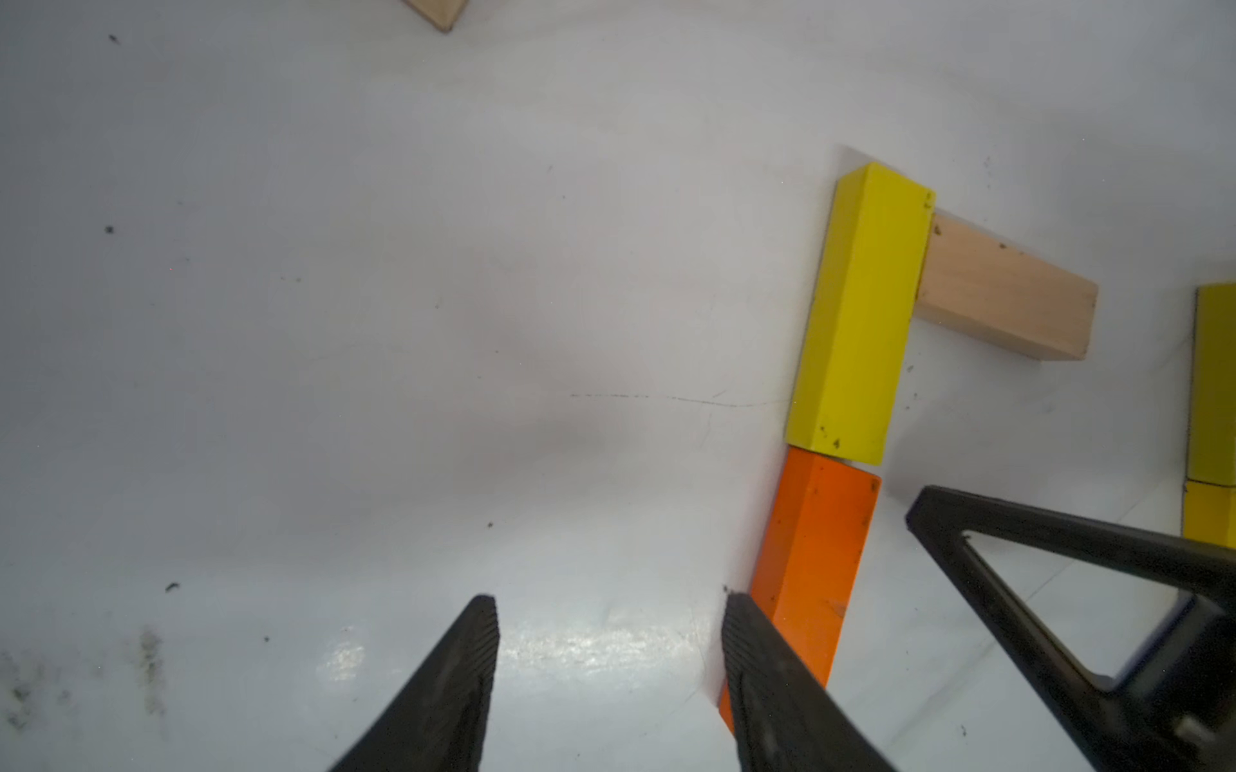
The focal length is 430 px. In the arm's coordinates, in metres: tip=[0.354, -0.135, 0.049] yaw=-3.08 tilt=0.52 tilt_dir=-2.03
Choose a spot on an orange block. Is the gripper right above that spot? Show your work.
Orange block: at (826, 494)
Spot straight below the gripper: (578, 549)
Gap right in the image ≈ 0.078 m
Gap up in the image ≈ 0.013 m
Image right, in the arm's axes = (cos(yaw), sin(yaw)) = (cos(-3.08), sin(-3.08)) = (-0.998, -0.062)
Image up, in the arm's axes = (-sin(yaw), cos(yaw)) = (0.062, -0.998)
Move = gap right × image right + gap up × image up = 0.078 × (-0.998, -0.062) + 0.013 × (0.062, -0.998) = (-0.077, -0.018) m
Target = tip + move = (0.354, -0.135) + (-0.077, -0.018) = (0.277, -0.153) m
Distance to move = √((-0.077)² + (-0.018)²) = 0.079 m
Lined up (within 0.02 m)? 0.079 ≥ 0.02, so no
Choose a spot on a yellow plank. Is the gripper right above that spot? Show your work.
Yellow plank: at (882, 204)
Spot straight below the gripper: (578, 549)
Gap right in the image ≈ 0.095 m
Gap up in the image ≈ 0.099 m
Image right, in the arm's axes = (cos(yaw), sin(yaw)) = (cos(-3.08), sin(-3.08)) = (-0.998, -0.062)
Image up, in the arm's axes = (-sin(yaw), cos(yaw)) = (0.062, -0.998)
Move = gap right × image right + gap up × image up = 0.095 × (-0.998, -0.062) + 0.099 × (0.062, -0.998) = (-0.089, -0.105) m
Target = tip + move = (0.354, -0.135) + (-0.089, -0.105) = (0.265, -0.240) m
Distance to move = √((-0.089)² + (-0.105)²) = 0.138 m
Lined up (within 0.02 m)? 0.138 ≥ 0.02, so no
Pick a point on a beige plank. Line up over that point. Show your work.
Beige plank: at (993, 293)
Spot straight below the gripper: (578, 549)
Gap right in the image ≈ 0.147 m
Gap up in the image ≈ 0.075 m
Image right, in the arm's axes = (cos(yaw), sin(yaw)) = (cos(-3.08), sin(-3.08)) = (-0.998, -0.062)
Image up, in the arm's axes = (-sin(yaw), cos(yaw)) = (0.062, -0.998)
Move = gap right × image right + gap up × image up = 0.147 × (-0.998, -0.062) + 0.075 × (0.062, -0.998) = (-0.142, -0.084) m
Target = tip + move = (0.354, -0.135) + (-0.142, -0.084) = (0.212, -0.219) m
Distance to move = √((-0.142)² + (-0.084)²) = 0.165 m
Lined up before moving (within 0.02 m)? 0.165 ≥ 0.02, so no
